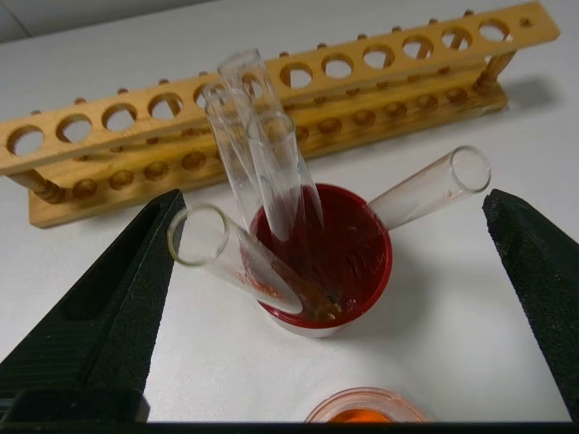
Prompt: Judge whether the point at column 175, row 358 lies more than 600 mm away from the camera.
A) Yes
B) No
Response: B

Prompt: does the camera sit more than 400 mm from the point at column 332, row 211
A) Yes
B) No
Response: B

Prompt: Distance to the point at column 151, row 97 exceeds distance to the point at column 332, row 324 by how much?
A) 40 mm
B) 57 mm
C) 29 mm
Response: B

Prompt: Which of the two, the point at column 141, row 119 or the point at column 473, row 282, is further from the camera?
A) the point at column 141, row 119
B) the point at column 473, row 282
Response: B

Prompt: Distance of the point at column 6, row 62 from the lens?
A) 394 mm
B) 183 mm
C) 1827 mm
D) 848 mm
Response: A

